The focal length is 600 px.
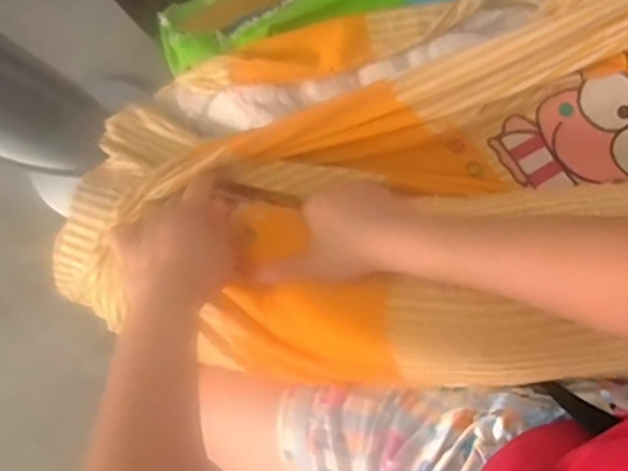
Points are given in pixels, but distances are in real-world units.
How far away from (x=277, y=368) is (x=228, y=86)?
0.984 ft

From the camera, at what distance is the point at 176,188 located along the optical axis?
57.3cm

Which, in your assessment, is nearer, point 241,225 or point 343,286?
point 343,286

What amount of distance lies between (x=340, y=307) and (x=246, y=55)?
0.309 meters

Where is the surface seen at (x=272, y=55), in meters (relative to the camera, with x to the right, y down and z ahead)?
(-0.040, -0.189, 0.643)

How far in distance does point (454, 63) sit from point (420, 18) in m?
0.127

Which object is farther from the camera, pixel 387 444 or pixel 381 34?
pixel 381 34

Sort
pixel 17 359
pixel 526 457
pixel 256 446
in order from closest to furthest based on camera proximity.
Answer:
pixel 526 457 → pixel 256 446 → pixel 17 359

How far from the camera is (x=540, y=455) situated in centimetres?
42.3

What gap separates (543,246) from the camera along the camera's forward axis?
0.378m

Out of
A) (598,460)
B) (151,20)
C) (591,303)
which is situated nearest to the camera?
(598,460)

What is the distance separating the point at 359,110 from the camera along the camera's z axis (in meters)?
0.551

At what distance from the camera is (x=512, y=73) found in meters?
0.531

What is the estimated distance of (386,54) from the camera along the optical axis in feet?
2.069

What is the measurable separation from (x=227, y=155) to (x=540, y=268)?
30.4 centimetres

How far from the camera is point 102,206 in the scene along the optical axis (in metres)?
0.603

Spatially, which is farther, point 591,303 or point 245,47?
point 245,47

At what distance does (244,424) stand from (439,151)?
329 mm

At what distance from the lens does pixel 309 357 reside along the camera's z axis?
1.694 ft

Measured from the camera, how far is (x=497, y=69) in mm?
532

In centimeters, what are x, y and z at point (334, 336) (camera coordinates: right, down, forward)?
(1.9, 8.2, 49.7)

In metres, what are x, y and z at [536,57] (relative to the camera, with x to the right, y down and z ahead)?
(0.204, -0.163, 0.523)

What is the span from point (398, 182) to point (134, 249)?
23.9cm
